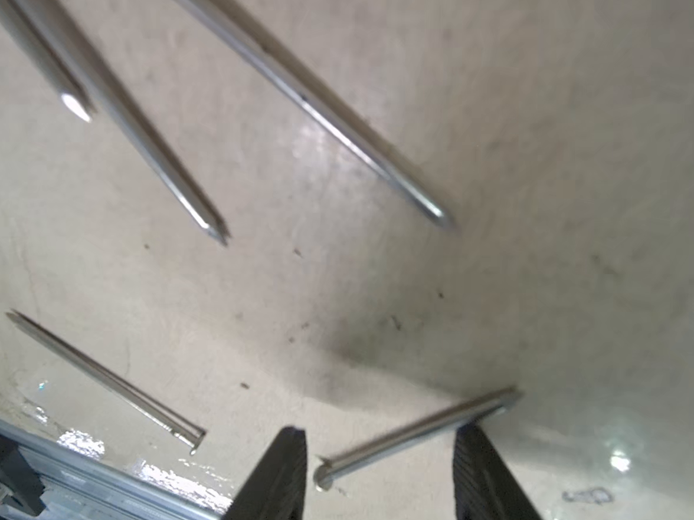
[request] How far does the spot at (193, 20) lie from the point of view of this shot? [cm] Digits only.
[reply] 6.1
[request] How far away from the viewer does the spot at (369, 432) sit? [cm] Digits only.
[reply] 11.1
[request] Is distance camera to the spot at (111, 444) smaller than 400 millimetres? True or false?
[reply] true
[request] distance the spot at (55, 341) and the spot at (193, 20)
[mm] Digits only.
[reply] 130
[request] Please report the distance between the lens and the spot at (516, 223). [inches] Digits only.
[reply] 2.4
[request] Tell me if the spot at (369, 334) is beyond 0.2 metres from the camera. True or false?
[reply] false
